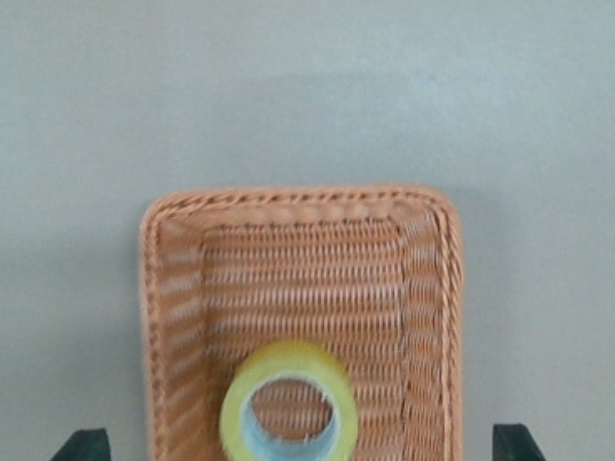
Question: Point (x=411, y=211) to the basket at (x=182, y=349), how far? Roughly is fine. Answer in a sentence.
Answer: The estimated distance from the basket at (x=182, y=349) to point (x=411, y=211) is 21cm.

Question: Point (x=236, y=216) to the tape at (x=291, y=413), how far? Roughly is fine. Answer in a sentence.
Answer: The estimated distance from the tape at (x=291, y=413) to point (x=236, y=216) is 17cm.

Question: Point (x=614, y=107) to point (x=609, y=189), how far? Roughly is fine. Tell me briefly.
Answer: The estimated distance from point (x=609, y=189) to point (x=614, y=107) is 7cm.

Question: Point (x=445, y=29) to point (x=351, y=34), how far? Roughly is fine. Tell me briefly.
Answer: The estimated distance from point (x=351, y=34) to point (x=445, y=29) is 8cm.

Question: Guess how far the tape at (x=291, y=413) is from the lens. Roughly is fine. Tell me briefly.
Answer: The tape at (x=291, y=413) is at a depth of 56cm.

Question: How far from the camera would you say point (x=411, y=211) is? Roughly is fine. Tell me briefly.
Answer: The depth at point (x=411, y=211) is 51cm.

Question: depth of the basket at (x=182, y=349)
Roughly is fine. Tell me briefly.
Answer: Measured from the camera, the basket at (x=182, y=349) is 52cm away.

